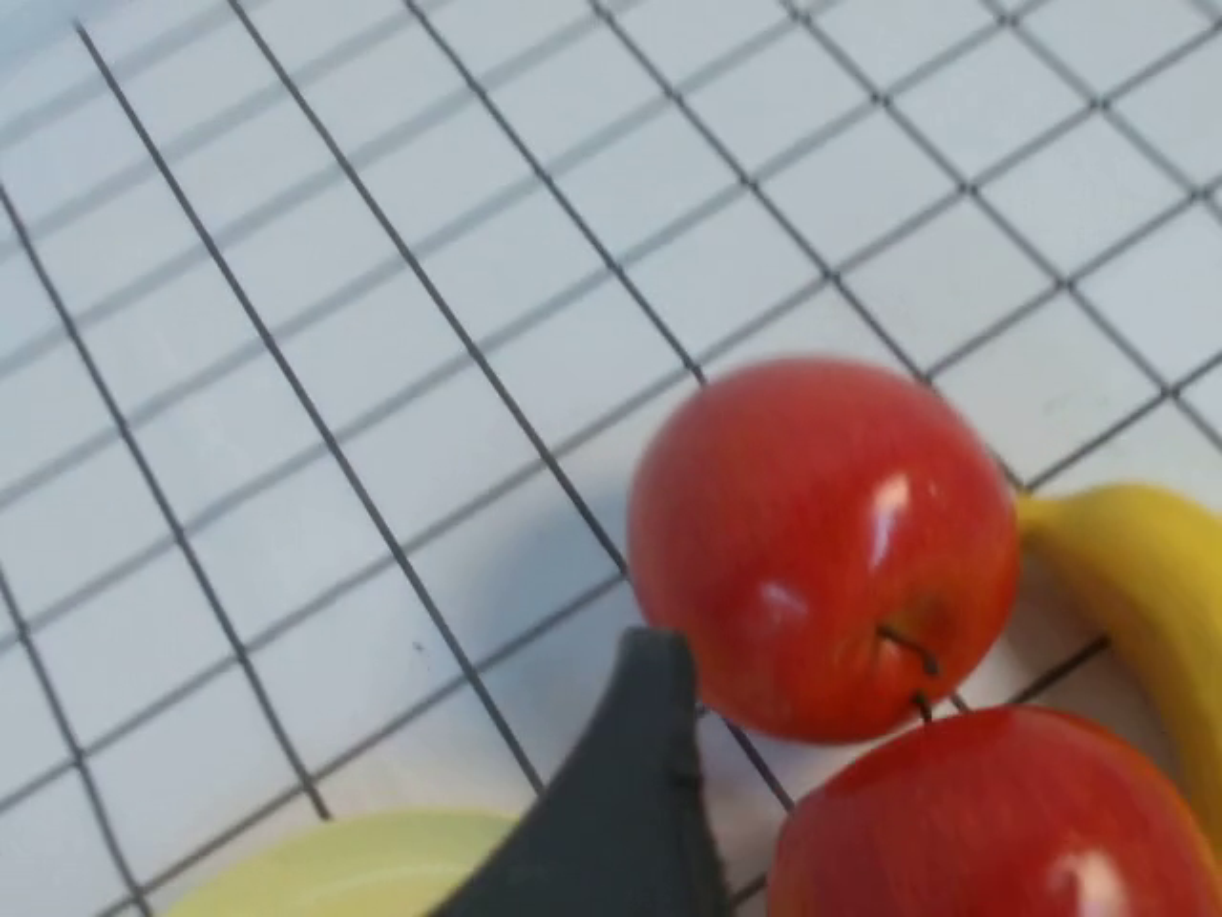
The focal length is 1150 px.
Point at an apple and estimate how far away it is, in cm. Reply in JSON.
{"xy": [825, 539], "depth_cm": 21.3}
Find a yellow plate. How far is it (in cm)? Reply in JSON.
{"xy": [375, 864], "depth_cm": 28.0}
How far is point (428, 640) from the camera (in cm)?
31.5
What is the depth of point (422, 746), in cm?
30.3
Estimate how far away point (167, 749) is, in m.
0.31
